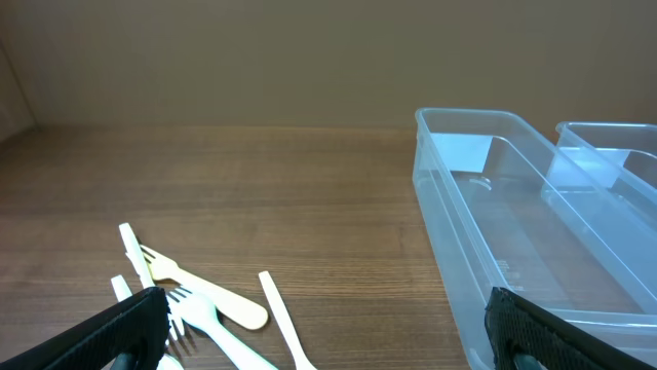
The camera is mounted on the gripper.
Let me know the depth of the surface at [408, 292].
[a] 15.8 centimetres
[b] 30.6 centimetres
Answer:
b
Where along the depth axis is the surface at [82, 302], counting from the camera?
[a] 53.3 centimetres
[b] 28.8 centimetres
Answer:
b
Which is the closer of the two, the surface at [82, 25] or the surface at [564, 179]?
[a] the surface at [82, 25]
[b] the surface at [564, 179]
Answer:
b
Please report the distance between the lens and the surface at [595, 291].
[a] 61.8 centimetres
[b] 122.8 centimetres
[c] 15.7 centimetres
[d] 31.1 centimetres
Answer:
d
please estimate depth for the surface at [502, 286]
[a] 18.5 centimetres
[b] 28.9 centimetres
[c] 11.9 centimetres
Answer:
a
